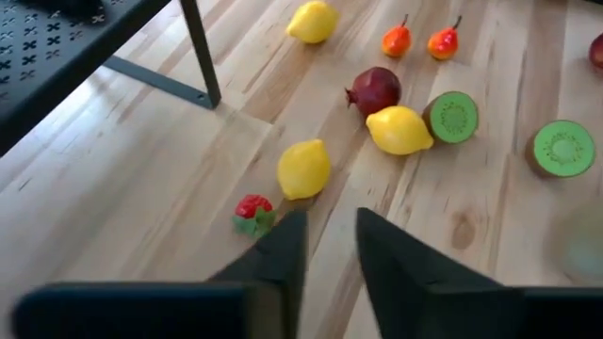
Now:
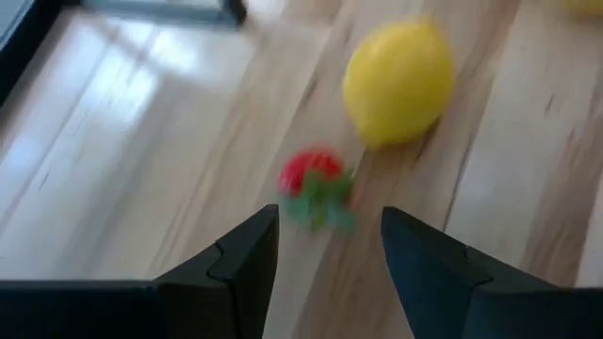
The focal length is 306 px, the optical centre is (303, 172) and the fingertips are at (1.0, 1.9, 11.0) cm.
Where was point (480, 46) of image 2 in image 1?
[345, 157]
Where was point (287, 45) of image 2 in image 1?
[244, 128]
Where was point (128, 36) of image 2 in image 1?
[117, 90]
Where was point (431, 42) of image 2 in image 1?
[321, 155]
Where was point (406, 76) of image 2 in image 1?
[309, 169]
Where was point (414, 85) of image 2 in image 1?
[312, 173]
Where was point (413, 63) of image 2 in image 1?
[312, 163]
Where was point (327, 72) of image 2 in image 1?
[267, 151]
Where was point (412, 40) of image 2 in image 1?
[312, 153]
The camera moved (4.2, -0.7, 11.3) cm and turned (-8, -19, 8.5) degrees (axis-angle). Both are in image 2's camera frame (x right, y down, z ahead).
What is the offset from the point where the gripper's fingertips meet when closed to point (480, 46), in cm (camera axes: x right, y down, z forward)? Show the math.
Same point in image 1: (345, 157)
Lens distortion: small
Corrected for the turn = (345, 157) rotated by (8, 19, -8.5) degrees = (453, 94)
Shift in y = 94 - 46 = 48 px
Pixels from centre = 94 - 172 = -78 px
Depth = (focal length * move down - pixels from centre * move ahead) / shift = (306 * (-0.7) - (-78) * 11.3) / 48 = (-214.2 - (-881.4)) / 48 = 667.2 / 48 = 13.9 cm
Right of the camera ~ 8.2 cm
Down from the camera ~ -5.8 cm
From the fingertips = (right, down, depth) - fingertips = (8.2, -5.8, 13.9) - (1.0, 1.9, 11.0) = (7.2, -7.7, 2.9) cm
Between the fingers? no
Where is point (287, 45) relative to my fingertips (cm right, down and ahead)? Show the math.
Same point in image 1: (244, 128)
Lens distortion: small
Corrected for the turn = (244, 128) rotated by (8, 19, -8.5) degrees = (337, 86)
Shift in x = 337 - 287 = 50 px
Pixels from centre = 337 - 303 = 34 px
Depth = (focal length * move right - pixels from centre * move ahead) / shift = (306 * 4.2 - 34 * 11.3) / 50 = (1285.2 - 384.2) / 50 = 901 / 50 = 18.0 cm
Right of the camera = (x - centre x) * depth / focal length = (287 - 303) * 18.0 / 306 = -0.9 cm
Down from the camera = (y - centre y) * depth / focal length = (45 - 172) * 18.0 / 306 = -7.5 cm
From the fingertips = (right, down, depth) - fingertips = (-0.9, -7.5, 18.0) - (1.0, 1.9, 11.0) = (-1.9, -9.4, 7.0) cm
Between the fingers? no
